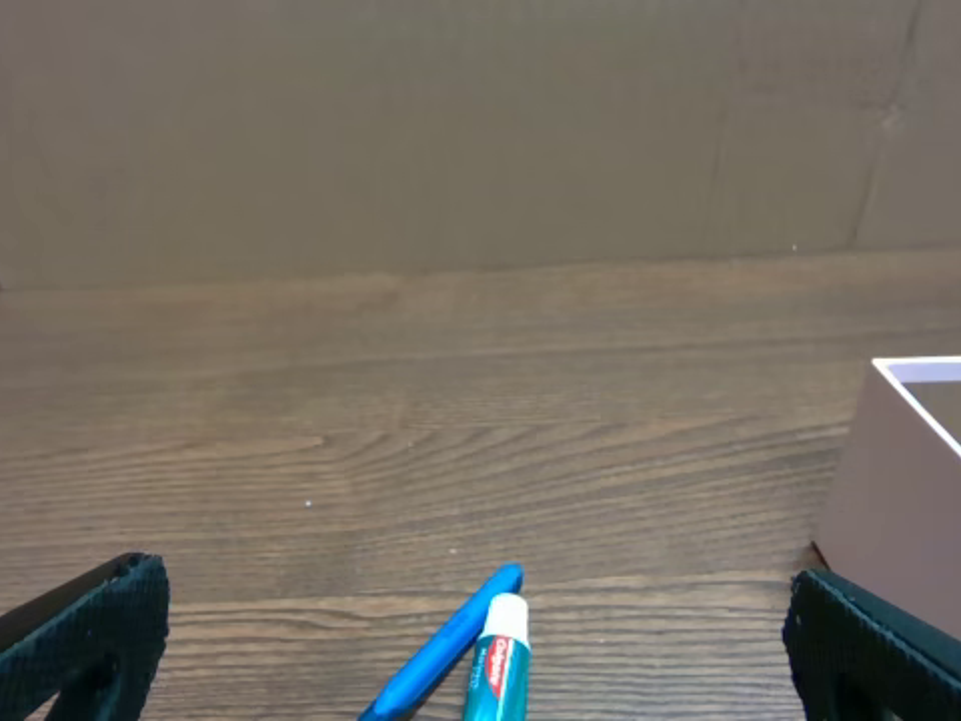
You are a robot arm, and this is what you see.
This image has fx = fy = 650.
up-down alignment to the toothpaste tube, tool frame: down by 0.133 m
forward reach from the gripper tips to the toothpaste tube: 0.100 m
the toothpaste tube left or right of hand: right
